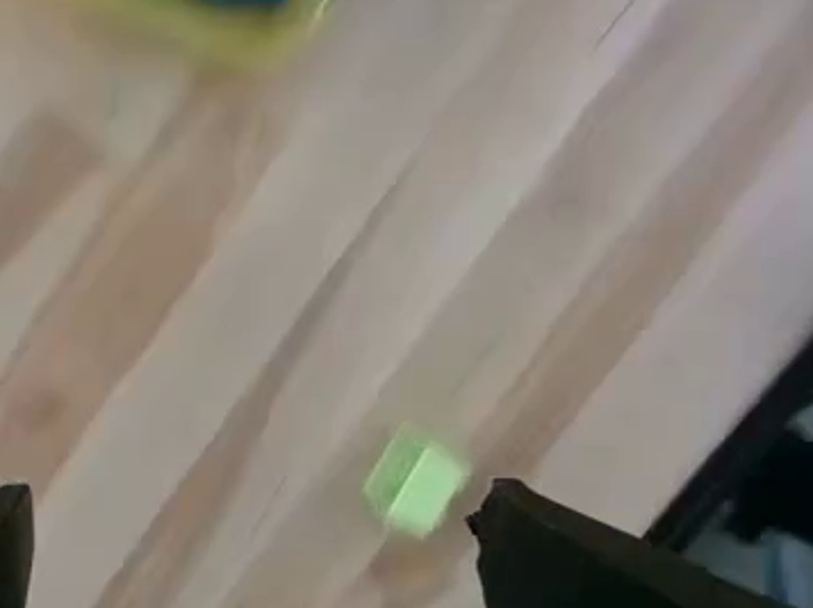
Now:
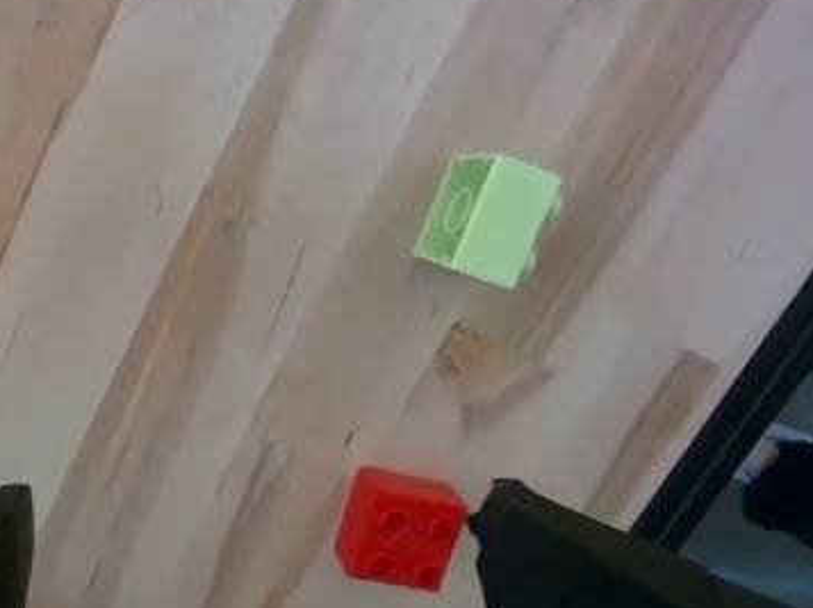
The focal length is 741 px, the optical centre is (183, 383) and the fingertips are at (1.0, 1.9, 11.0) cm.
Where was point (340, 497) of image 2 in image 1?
out of view
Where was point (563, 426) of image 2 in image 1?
out of view
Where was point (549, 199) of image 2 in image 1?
[455, 485]
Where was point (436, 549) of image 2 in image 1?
out of view
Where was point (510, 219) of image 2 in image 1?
[429, 492]
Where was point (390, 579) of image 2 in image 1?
out of view
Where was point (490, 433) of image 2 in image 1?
out of view
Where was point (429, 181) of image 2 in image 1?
[383, 436]
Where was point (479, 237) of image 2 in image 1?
[407, 501]
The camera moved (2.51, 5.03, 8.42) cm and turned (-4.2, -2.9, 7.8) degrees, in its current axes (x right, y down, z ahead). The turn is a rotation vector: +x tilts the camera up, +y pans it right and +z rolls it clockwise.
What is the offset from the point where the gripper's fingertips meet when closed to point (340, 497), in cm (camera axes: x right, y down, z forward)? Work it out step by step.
In image 1: out of view, so can't triangulate
Estimated depth ≈ 24.9 cm
Right of the camera = (x − centre x) × depth ÷ focal length = (340 − 183) × 24.9 ÷ 741 = 5.3 cm
Down from the camera = (y − centre y) × depth ÷ focal length = (497 − 383) × 24.9 ÷ 741 = 3.8 cm
Offset = (right, down, depth) − fingertips = (5.3, 3.8, 24.9) − (1.0, 1.9, 11.0) = (4.3, 1.9, 13.9) cm
Would closing now pinch that exact spot? no
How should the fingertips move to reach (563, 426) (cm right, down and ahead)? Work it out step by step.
In image 1: out of view, so can't triangulate
Estimated depth ≈ 24.5 cm
Right of the camera = (x − centre x) × depth ÷ focal length = (563 − 183) × 24.5 ÷ 741 = 12.6 cm
Down from the camera = (y − centre y) × depth ÷ focal length = (426 − 383) × 24.5 ÷ 741 = 1.4 cm
Offset = (right, down, depth) − fingertips = (12.6, 1.4, 24.5) − (1.0, 1.9, 11.0) = (11.6, -0.5, 13.5) cm
Would closing now pinch that exact spot? no
